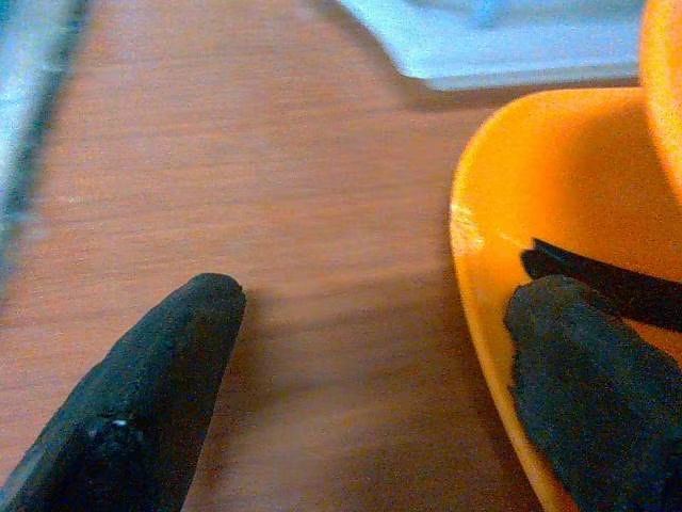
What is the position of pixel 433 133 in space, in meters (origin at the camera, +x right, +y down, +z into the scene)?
(0.034, -0.043, 0.156)

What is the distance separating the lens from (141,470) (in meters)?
0.06

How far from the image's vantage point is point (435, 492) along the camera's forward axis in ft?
0.29

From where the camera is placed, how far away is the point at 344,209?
0.13 meters

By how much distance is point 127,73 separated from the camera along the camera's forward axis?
0.18 meters

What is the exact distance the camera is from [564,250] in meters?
0.11

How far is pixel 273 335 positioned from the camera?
0.11 meters

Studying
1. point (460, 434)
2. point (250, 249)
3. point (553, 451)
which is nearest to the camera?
point (553, 451)

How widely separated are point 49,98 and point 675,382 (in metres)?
0.21

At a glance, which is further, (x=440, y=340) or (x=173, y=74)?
(x=173, y=74)

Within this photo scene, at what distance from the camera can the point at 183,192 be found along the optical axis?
0.14 m

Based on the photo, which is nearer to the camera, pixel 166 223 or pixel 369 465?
pixel 369 465

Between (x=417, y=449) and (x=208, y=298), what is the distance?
2.20 inches

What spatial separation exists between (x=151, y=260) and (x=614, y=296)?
0.12m

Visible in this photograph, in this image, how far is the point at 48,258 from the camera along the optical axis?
119mm

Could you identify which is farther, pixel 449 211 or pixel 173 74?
pixel 173 74

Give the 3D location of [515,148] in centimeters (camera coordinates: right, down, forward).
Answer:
(5.1, -3.1, 12.5)

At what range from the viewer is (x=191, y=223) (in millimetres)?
129

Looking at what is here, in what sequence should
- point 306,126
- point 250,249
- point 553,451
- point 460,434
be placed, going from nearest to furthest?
point 553,451, point 460,434, point 250,249, point 306,126

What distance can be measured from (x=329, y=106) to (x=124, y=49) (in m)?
0.10

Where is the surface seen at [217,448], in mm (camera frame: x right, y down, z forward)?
(-27, 42, 92)

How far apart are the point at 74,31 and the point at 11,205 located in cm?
11.0

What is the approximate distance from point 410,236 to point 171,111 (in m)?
0.11
